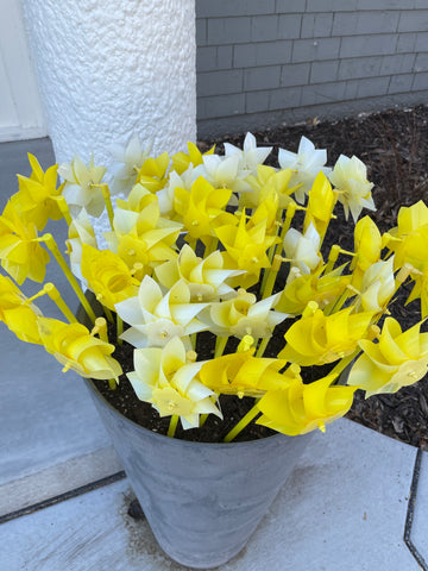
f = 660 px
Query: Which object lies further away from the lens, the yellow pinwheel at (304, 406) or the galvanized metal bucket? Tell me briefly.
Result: The galvanized metal bucket.
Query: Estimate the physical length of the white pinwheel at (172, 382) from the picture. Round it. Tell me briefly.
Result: 0.13 metres or so.
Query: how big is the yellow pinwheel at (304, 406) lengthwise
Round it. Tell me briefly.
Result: close to 0.11 metres
